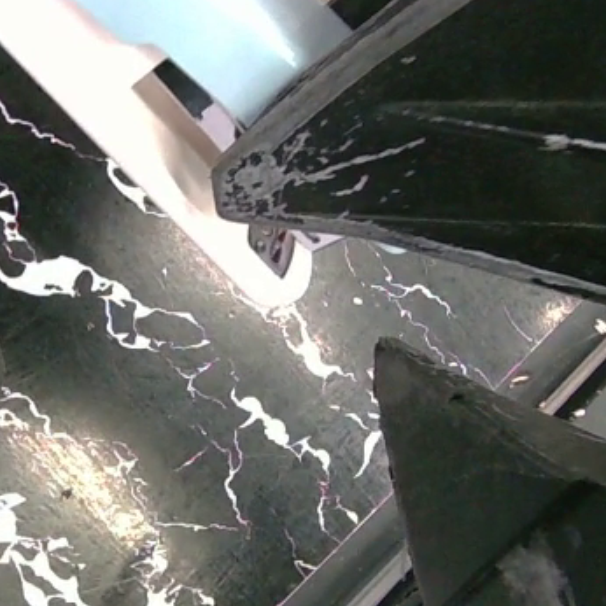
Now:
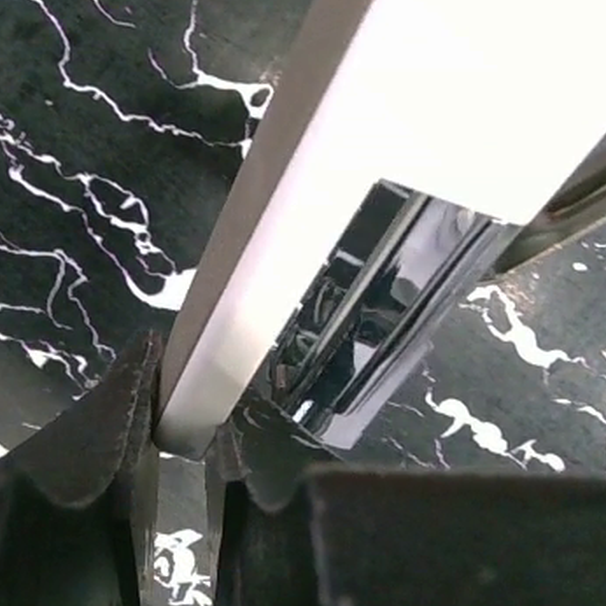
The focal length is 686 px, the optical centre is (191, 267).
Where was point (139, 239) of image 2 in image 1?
[7, 227]
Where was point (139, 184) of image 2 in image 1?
[14, 180]
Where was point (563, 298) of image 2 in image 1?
[342, 324]
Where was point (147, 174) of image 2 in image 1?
[23, 172]
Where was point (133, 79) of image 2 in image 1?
[23, 89]
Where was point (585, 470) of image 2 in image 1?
[344, 464]
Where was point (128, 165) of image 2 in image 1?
[8, 161]
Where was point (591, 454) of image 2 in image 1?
[350, 451]
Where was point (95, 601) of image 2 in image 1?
on the gripper
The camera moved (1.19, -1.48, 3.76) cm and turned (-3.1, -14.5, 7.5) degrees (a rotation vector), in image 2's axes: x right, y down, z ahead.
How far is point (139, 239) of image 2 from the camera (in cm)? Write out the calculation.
Match in image 1: (7, 227)
Lens distortion: small
With the camera's turn undone = (7, 227) rotated by (3.1, 14.5, -7.5) degrees = (178, 204)
Shift in x = 178 − 139 = 39 px
Pixels from centre = 178 − 191 = -13 px
Depth = (focal length × move right − pixels from centre × move ahead) / shift = (686 × 1.19 − (-13) × 3.76) / 39 = (816.34 − (-48.88)) / 39 = 865.22 / 39 = 22.2 cm
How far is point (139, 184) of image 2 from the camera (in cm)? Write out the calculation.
Match in image 1: (14, 180)
Lens distortion: small
With the camera's turn undone = (14, 180) rotated by (3.1, 14.5, -7.5) degrees = (178, 158)
Shift in x = 178 − 139 = 39 px
Pixels from centre = 178 − 191 = -13 px
Depth = (focal length × move right − pixels from centre × move ahead) / shift = (686 × 1.19 − (-13) × 3.76) / 39 = (816.34 − (-48.88)) / 39 = 865.22 / 39 = 22.2 cm
